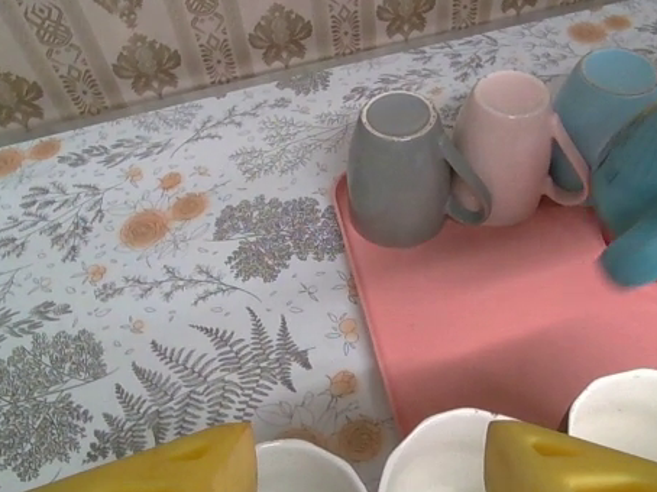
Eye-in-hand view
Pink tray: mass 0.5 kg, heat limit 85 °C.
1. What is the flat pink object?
It is a tray with mugs standing on it.
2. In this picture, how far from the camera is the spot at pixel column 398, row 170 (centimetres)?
38.3 centimeters.
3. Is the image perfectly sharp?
No, slightly soft and grainy
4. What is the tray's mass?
The tray's mass is 0.5 kg.
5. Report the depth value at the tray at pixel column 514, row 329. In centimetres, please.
39.1 centimeters.
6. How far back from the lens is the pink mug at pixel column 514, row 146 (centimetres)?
38.8 centimeters.
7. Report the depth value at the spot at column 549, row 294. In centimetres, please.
40.5 centimeters.
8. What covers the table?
A white floral-patterned tablecloth
